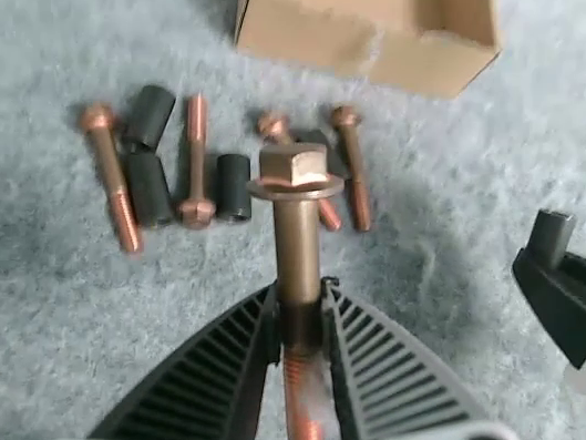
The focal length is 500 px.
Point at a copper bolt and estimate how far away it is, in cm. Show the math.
Location: (96, 120)
Edges: (93, 104), (127, 251)
Apparent size = sqrt((127 - 93)^2 + (251 - 104)^2) = 151 px
Physical size ≈ 7.2 cm
Depth = focal length * physical size / apparent size = 500 * 7.2 / 151 = 23.8 cm
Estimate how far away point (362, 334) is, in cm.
10.7
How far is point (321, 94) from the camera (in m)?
0.30
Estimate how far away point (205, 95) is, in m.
0.27
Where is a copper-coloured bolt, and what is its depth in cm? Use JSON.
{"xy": [274, 124], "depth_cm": 26.5}
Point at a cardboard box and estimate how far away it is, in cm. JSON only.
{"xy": [345, 22], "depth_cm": 25.9}
